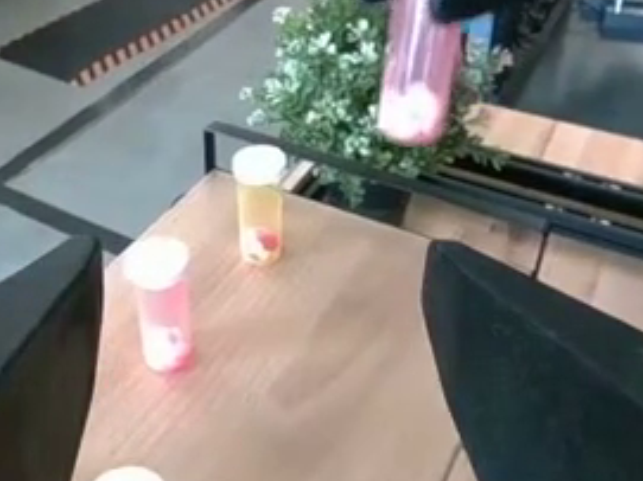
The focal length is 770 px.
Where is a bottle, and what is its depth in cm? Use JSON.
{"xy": [423, 55], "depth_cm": 23.5}
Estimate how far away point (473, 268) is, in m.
0.09
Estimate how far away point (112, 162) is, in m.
2.23
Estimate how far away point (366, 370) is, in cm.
34.6
